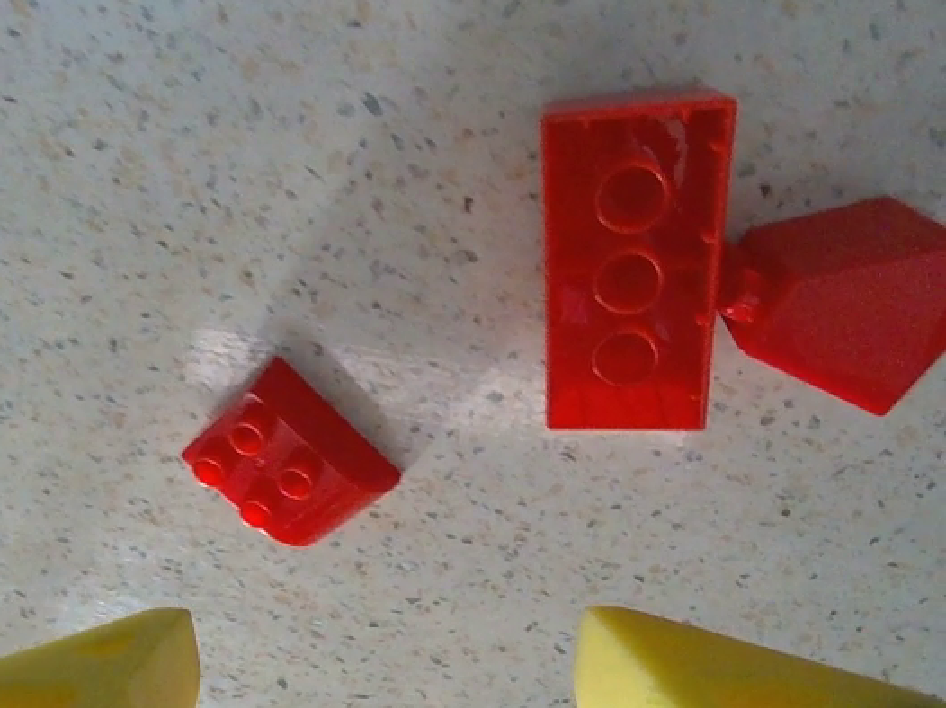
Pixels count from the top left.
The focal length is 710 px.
For someone being photographed and looking back at this camera, is the small red sloped brick at (286,455) on their left or right?
[A] right [B] left
Answer:
A
Does moving the small red sloped brick at (286,455) a short way to the right in the image take it farther from the longer red brick at (637,265)?
[A] no [B] yes
Answer:
A
